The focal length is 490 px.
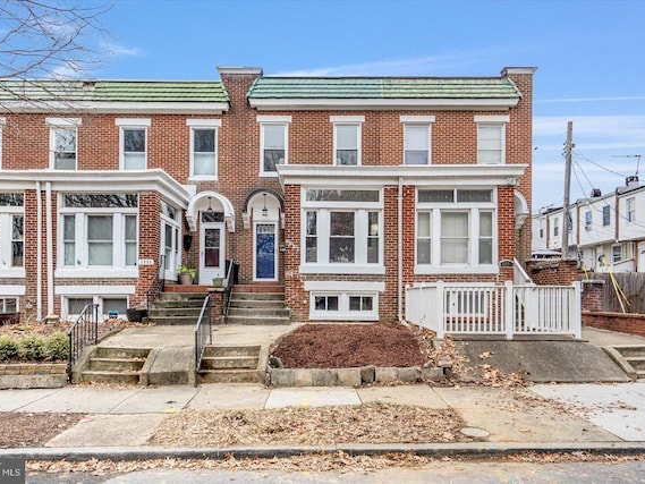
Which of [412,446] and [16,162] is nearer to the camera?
[412,446]

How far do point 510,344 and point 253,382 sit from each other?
5130mm

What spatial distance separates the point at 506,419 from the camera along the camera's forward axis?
660 centimetres

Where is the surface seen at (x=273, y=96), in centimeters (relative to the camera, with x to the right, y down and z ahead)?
(-165, -490, 1652)

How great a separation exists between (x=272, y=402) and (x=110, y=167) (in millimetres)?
12153

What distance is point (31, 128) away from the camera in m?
16.4

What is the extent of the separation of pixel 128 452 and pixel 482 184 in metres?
11.0

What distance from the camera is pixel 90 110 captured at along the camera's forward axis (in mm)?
13526

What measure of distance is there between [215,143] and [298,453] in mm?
13090

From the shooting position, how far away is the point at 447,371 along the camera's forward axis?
8.79 m

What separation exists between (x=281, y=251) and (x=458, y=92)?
8113mm

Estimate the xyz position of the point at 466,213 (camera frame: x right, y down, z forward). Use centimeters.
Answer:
(397, -78, 1365)

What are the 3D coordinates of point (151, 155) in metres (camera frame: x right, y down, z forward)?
(-5.83, -2.93, 16.55)

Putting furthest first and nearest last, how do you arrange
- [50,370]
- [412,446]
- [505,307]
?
[505,307] > [50,370] > [412,446]

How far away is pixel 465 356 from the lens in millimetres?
9467

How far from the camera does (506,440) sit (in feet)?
19.1

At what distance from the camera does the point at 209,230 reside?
16.6 m

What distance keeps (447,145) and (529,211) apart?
11.4 ft

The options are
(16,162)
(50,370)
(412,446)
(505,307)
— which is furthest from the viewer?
(16,162)

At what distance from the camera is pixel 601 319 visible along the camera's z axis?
13512 millimetres

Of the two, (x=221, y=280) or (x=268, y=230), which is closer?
(x=221, y=280)

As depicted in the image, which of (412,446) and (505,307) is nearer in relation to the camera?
(412,446)

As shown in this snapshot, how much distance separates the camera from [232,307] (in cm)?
1354
